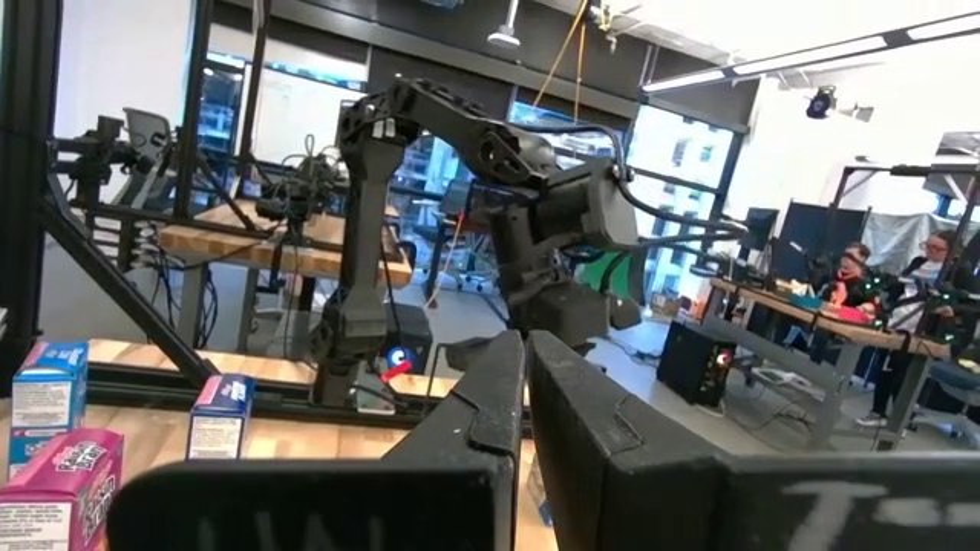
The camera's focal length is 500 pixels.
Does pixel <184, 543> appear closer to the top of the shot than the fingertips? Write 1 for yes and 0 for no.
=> 0
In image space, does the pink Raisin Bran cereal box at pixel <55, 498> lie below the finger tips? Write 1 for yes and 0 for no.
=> 1
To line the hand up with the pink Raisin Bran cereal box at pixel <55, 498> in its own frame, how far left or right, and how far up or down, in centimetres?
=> left 27.2 cm; down 17.7 cm
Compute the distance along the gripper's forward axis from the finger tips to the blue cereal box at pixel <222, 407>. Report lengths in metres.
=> approximately 0.267 m
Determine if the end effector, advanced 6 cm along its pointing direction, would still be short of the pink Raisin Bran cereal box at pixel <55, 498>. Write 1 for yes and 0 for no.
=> 1
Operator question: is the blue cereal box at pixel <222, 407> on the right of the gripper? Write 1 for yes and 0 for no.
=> 0
